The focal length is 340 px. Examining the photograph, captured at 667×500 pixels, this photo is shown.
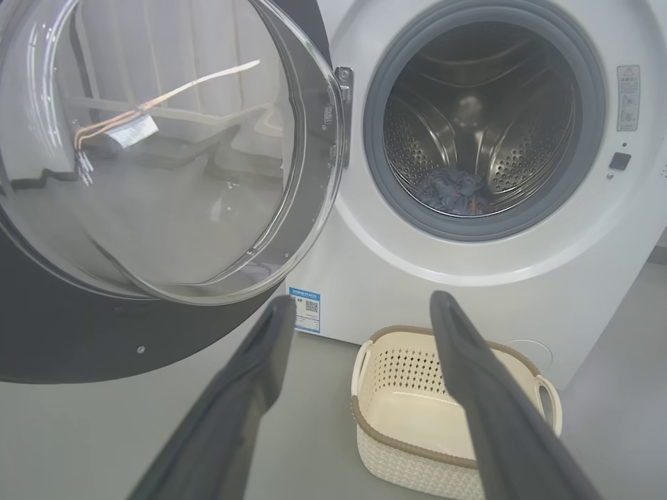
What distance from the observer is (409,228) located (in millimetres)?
542

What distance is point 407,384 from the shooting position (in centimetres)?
61.1

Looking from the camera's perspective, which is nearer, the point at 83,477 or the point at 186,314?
the point at 186,314

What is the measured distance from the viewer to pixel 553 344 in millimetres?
548

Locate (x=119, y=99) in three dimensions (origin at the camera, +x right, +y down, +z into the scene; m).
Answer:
(-0.136, -0.096, 0.225)

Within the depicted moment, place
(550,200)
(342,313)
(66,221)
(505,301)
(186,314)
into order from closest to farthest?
(66,221), (186,314), (550,200), (505,301), (342,313)

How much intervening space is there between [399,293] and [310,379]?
9.16 inches

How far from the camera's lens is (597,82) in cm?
36.4

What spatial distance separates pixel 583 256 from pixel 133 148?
21.77 inches

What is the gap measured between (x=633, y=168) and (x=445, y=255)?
284 mm

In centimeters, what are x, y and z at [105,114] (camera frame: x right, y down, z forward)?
(-14.2, -8.4, 22.1)

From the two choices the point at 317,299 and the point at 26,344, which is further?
the point at 317,299

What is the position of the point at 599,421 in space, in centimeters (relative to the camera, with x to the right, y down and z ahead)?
(47.7, 31.1, 55.6)

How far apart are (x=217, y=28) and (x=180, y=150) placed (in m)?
0.096

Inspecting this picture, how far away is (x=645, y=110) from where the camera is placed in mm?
361

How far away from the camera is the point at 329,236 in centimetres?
57.3

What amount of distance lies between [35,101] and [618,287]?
2.179 ft

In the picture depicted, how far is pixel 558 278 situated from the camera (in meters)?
0.487

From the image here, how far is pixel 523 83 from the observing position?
626 millimetres

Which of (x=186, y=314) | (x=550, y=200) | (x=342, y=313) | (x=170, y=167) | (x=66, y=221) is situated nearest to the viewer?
(x=66, y=221)

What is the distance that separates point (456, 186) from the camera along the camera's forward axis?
0.715 m

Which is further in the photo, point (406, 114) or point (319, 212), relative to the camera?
point (406, 114)

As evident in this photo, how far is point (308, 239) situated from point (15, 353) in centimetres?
23.5
